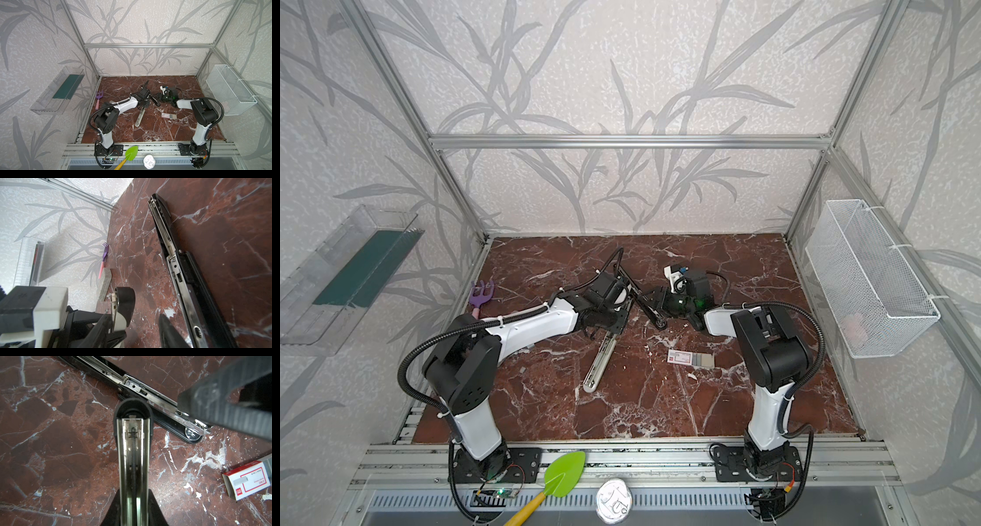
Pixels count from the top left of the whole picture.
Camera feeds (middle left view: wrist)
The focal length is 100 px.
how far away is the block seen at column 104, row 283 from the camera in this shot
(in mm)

approximately 438 mm

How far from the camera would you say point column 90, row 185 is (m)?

approximately 0.518 m

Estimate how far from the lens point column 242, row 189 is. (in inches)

approximately 4.1 in

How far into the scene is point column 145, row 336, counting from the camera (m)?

approximately 0.200 m

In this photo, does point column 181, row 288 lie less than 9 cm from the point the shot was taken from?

no

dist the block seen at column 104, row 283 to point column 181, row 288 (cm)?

approximately 37.5 cm

